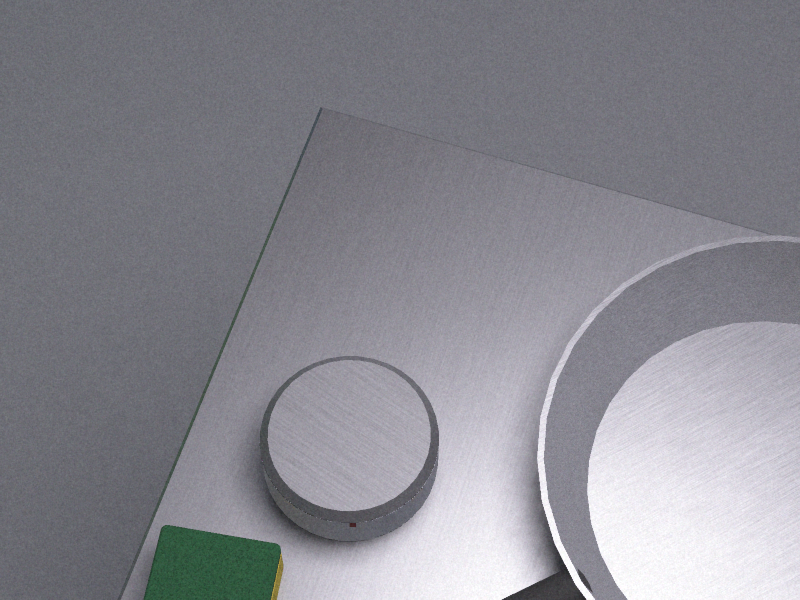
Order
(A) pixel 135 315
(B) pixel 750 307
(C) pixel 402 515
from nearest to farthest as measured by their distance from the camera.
1. (C) pixel 402 515
2. (B) pixel 750 307
3. (A) pixel 135 315

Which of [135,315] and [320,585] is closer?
[320,585]

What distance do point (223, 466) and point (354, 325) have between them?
0.099m

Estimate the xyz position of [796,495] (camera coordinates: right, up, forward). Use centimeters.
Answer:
(19.1, -9.4, 88.5)

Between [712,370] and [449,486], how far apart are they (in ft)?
0.475

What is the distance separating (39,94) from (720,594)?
104.4 centimetres

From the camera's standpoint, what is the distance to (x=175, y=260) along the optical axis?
1.645 metres

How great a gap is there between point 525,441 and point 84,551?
0.713 metres

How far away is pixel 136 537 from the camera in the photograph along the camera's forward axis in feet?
5.013

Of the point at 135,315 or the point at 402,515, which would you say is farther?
the point at 135,315

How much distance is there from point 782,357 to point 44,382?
0.839 metres

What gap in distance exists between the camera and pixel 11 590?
4.944 feet

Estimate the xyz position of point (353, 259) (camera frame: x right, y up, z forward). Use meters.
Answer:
(-0.024, 0.021, 0.947)

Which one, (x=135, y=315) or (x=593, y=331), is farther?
(x=135, y=315)

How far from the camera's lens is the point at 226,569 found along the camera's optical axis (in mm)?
842

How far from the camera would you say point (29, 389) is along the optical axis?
5.210ft

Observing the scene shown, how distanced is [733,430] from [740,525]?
49 mm

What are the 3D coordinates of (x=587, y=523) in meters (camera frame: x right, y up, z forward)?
(0.089, -0.106, 0.874)

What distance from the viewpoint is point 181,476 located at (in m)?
0.893

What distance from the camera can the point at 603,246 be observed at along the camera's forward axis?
951 mm

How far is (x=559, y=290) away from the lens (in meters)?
0.939

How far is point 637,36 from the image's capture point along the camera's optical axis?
1.755m

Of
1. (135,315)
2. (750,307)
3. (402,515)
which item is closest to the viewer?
(402,515)
